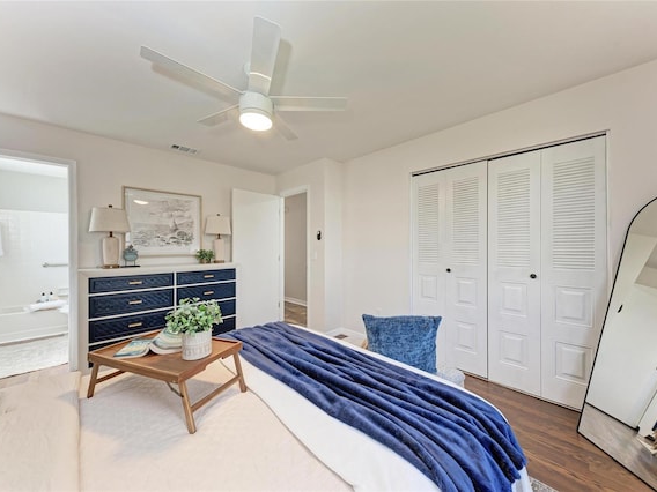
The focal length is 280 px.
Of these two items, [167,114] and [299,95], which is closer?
[299,95]

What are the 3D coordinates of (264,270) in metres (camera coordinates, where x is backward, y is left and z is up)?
(-4.30, 0.98, -0.39)

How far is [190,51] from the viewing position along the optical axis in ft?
5.73

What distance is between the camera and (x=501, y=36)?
5.23ft

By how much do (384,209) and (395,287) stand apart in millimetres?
974

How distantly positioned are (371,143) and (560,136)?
5.82 feet

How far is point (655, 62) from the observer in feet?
5.85

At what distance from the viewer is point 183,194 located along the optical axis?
368 centimetres

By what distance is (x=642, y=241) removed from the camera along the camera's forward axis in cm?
180

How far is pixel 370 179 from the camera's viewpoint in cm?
364

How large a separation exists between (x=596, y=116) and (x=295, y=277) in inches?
213

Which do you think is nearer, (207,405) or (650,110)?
(207,405)

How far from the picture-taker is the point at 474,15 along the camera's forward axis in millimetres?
1454

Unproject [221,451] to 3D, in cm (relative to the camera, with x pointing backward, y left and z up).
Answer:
(-96, 37, -71)

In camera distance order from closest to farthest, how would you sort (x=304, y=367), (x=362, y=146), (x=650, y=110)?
(x=304, y=367) < (x=650, y=110) < (x=362, y=146)

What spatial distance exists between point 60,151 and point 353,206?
3.25 meters

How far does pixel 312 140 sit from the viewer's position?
3.15 meters

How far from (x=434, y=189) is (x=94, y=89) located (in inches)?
123

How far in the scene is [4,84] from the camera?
6.96ft

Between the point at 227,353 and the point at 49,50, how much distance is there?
2149 mm

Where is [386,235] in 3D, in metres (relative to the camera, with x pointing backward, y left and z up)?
(-3.44, -0.74, 0.14)

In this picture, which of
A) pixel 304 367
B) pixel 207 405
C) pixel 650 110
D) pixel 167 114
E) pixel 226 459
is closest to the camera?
pixel 226 459

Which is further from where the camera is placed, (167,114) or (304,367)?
(167,114)
